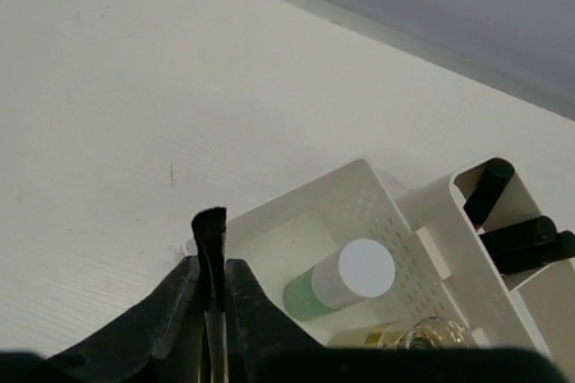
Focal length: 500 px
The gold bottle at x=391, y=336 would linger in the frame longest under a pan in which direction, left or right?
right

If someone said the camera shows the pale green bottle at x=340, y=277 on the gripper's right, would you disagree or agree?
agree

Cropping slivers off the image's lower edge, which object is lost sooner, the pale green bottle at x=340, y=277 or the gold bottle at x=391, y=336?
the gold bottle

